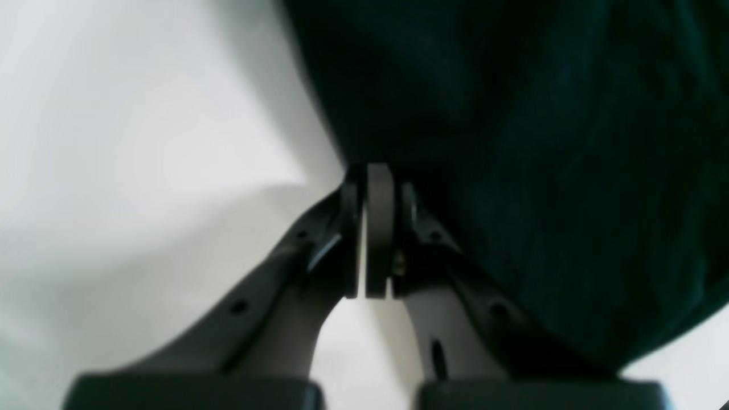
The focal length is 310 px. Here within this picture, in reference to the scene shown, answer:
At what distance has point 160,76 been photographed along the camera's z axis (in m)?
0.145

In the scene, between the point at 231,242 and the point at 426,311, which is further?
the point at 231,242

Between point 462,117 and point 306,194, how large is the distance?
0.077 meters

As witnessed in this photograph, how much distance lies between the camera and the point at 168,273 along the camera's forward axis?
0.156m

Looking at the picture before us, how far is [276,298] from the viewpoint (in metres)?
0.064

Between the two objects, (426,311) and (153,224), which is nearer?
(426,311)

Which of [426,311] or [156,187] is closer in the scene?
[426,311]

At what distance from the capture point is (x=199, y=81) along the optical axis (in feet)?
0.472

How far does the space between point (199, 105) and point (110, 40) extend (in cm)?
5.1

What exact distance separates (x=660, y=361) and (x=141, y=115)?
0.288 metres

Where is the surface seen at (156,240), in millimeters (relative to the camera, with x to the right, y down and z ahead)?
(-107, 16, 154)

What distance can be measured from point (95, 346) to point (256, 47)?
0.177 meters

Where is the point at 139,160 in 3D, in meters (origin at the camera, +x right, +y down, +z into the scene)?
(-0.113, -0.023, 0.150)

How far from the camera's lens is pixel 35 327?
16.4cm

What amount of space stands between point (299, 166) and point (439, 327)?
98mm

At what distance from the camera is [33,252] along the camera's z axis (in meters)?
0.157

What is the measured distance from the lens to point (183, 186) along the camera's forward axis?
0.493 ft

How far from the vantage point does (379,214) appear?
0.312ft

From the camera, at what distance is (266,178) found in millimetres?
147

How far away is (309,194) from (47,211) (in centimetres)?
13.6

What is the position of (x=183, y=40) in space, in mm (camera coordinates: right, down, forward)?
(-86, -78, 141)
